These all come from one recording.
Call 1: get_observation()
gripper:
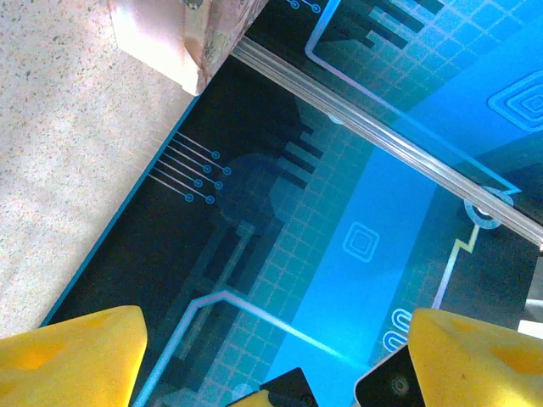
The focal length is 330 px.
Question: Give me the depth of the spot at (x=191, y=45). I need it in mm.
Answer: 255mm.

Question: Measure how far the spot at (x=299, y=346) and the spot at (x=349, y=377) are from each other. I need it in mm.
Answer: 130mm.

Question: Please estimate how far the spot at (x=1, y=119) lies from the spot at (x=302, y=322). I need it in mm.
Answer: 622mm.

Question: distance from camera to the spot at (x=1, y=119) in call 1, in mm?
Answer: 225mm.

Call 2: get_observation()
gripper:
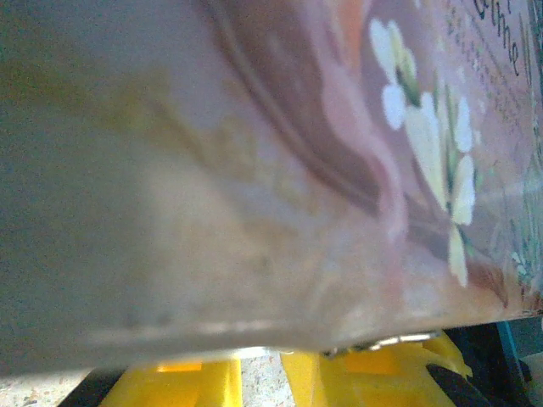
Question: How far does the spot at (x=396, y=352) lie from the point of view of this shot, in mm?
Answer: 65mm.

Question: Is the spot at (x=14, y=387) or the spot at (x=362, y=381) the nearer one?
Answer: The spot at (x=362, y=381).

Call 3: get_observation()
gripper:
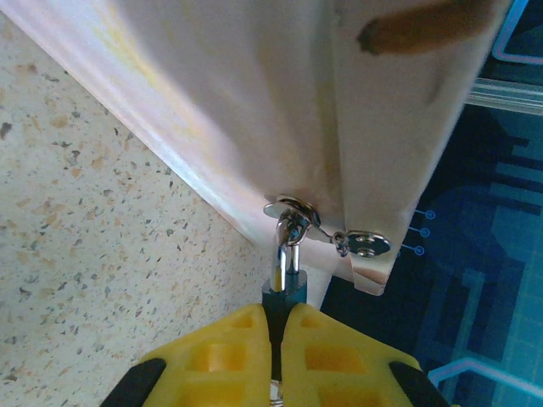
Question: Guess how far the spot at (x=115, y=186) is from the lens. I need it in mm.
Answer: 105mm.

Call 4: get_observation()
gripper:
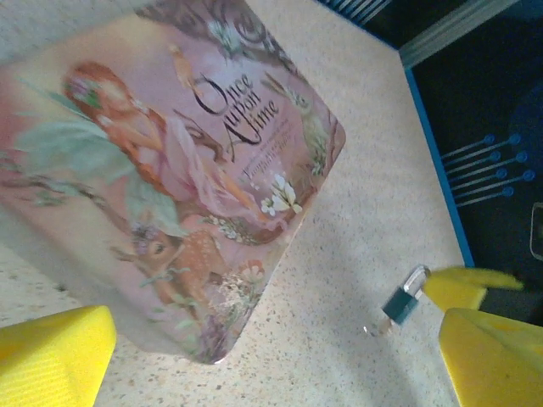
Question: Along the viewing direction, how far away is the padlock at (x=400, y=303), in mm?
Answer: 254mm.

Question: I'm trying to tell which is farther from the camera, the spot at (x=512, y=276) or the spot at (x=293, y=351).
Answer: The spot at (x=293, y=351).

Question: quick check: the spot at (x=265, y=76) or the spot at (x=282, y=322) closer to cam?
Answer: The spot at (x=265, y=76).

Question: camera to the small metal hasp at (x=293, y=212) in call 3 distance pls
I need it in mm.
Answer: 96mm.

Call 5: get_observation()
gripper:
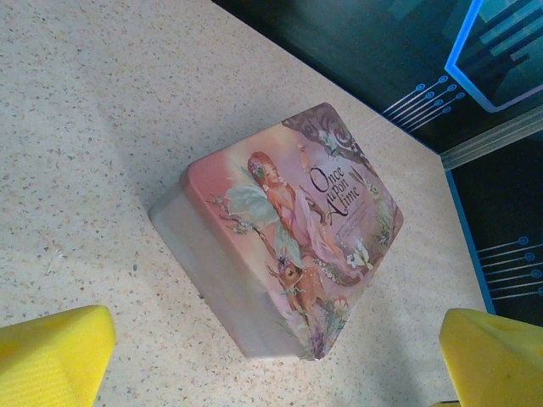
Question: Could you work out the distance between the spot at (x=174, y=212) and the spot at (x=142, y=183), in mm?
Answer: 64mm.

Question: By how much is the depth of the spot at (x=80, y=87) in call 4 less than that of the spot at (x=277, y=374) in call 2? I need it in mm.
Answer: 74mm.

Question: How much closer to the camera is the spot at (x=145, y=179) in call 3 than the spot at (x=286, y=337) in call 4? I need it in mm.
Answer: 195mm.

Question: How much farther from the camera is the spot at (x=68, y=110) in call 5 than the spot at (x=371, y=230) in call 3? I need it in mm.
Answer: 197mm.

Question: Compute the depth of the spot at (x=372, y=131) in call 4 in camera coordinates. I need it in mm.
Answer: 539mm.

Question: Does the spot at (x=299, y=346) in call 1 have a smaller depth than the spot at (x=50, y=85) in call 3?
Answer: Nope.

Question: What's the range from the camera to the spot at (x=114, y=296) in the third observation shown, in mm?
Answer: 118mm.

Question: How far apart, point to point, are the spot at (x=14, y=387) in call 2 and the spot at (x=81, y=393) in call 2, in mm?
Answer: 83mm.

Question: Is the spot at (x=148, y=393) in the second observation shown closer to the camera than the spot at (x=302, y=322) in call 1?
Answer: Yep.

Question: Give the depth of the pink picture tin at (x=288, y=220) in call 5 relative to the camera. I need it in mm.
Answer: 281mm.

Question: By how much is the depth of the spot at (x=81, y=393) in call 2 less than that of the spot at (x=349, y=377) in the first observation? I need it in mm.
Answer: 646mm.

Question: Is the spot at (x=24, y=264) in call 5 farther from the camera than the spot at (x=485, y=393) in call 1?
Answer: Yep.

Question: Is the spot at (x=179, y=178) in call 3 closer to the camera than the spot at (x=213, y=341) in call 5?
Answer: Yep.

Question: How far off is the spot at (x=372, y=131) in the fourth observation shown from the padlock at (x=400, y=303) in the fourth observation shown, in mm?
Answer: 352mm.

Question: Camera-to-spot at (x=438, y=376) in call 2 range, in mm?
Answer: 57mm.

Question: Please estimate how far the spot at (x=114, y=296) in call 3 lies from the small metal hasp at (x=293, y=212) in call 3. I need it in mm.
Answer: 73mm.

